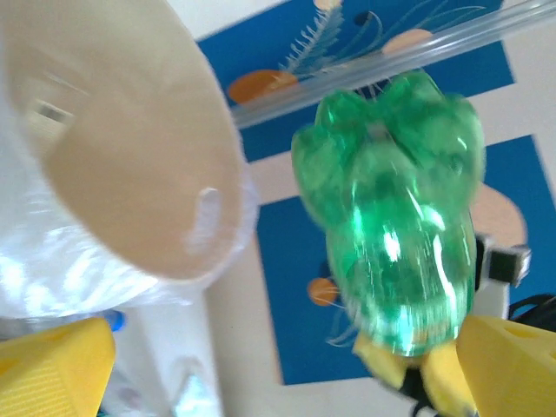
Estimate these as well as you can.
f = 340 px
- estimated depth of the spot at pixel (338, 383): 73 cm
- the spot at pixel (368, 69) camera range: 76 cm
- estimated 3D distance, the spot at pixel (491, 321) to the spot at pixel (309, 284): 71 cm
